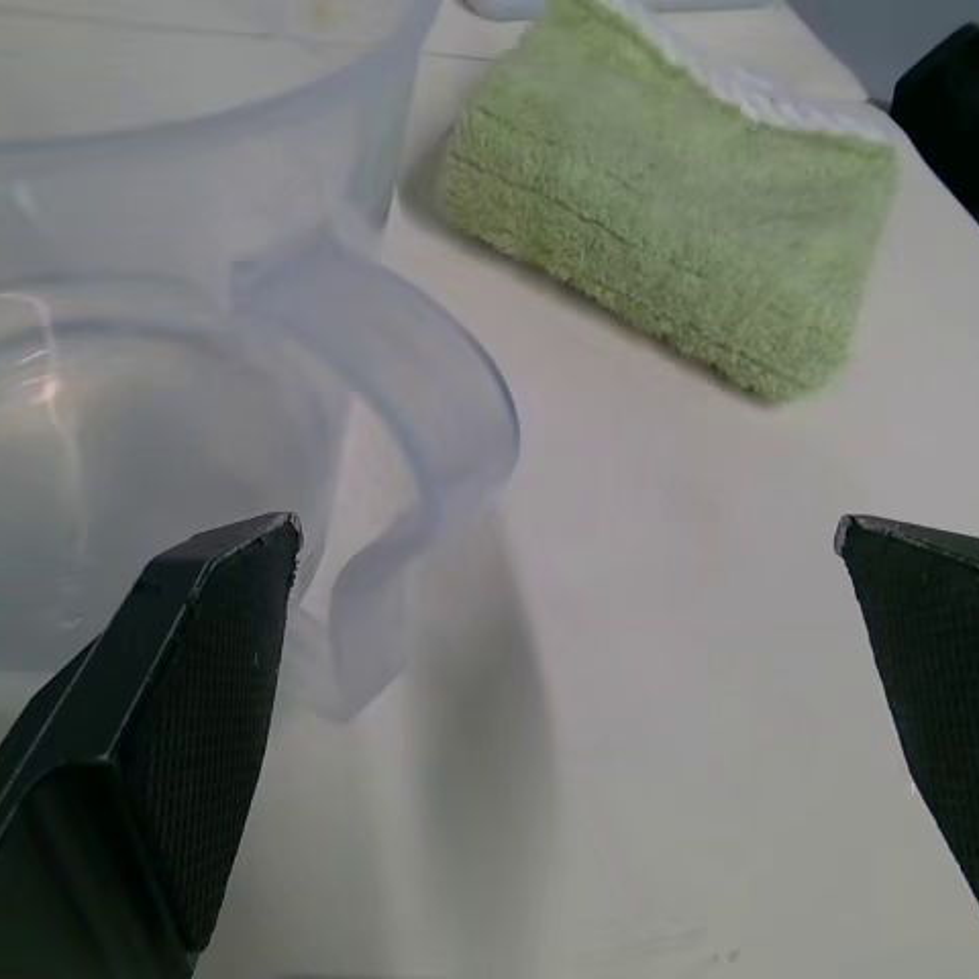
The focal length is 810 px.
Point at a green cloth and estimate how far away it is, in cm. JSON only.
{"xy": [674, 202], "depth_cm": 22.8}
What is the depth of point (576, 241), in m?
0.21
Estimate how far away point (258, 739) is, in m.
0.08
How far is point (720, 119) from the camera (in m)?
0.26
